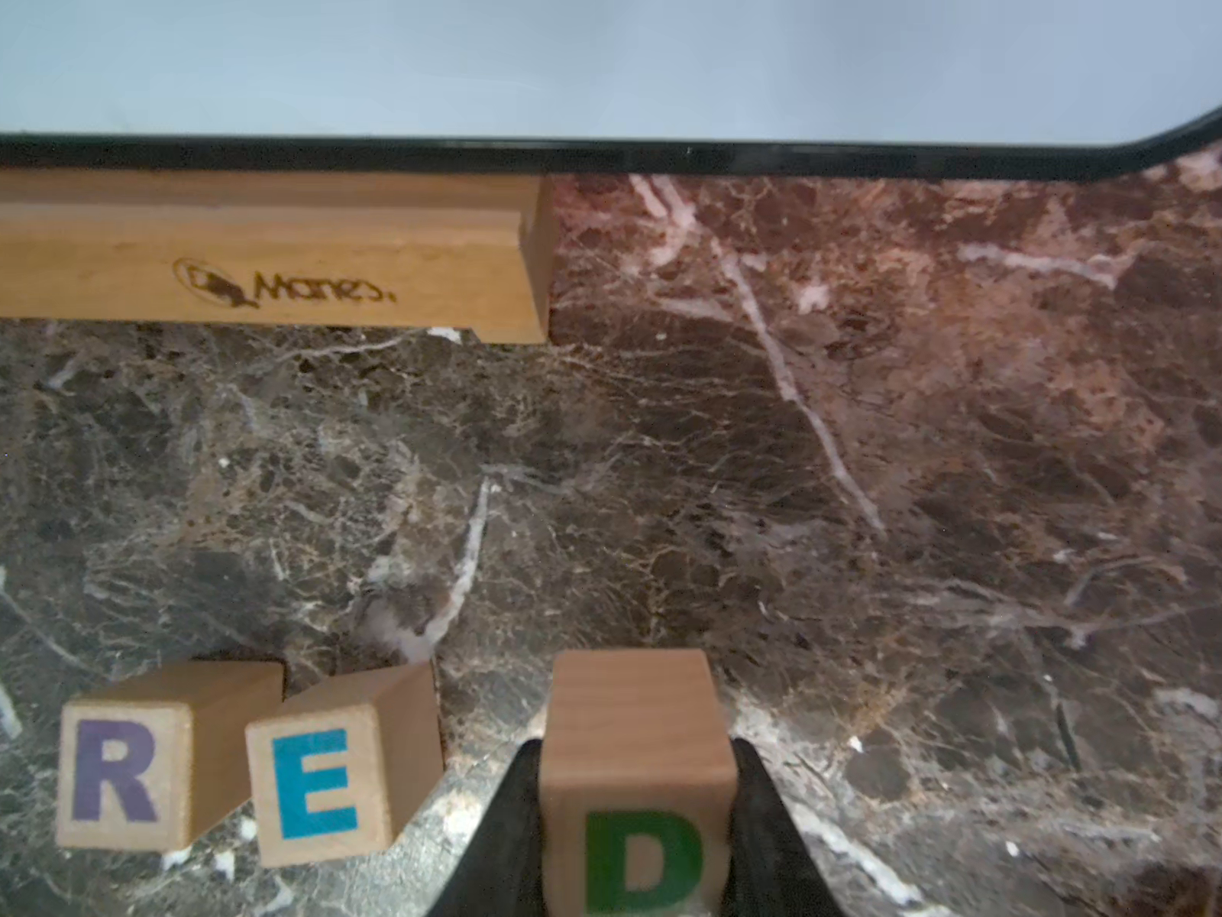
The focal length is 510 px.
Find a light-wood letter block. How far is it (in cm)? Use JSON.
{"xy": [635, 785], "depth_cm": 7.6}
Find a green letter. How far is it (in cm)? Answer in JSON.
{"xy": [610, 826], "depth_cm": 7.7}
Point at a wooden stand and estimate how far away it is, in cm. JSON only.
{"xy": [24, 243], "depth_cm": 8.4}
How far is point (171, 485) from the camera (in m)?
0.143
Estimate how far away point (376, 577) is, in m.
0.140
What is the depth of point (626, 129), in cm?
8.6
